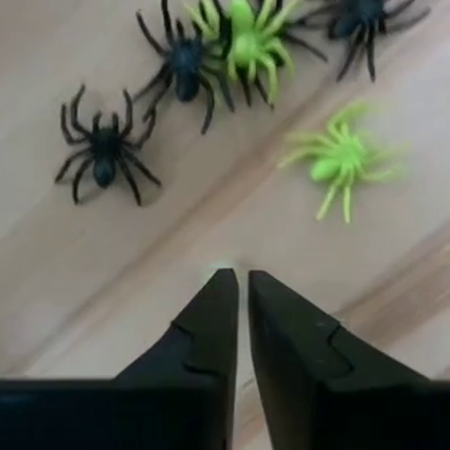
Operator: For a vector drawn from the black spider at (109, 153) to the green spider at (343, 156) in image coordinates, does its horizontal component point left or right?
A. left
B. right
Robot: B.
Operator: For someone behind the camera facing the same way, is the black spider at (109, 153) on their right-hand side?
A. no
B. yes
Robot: A.
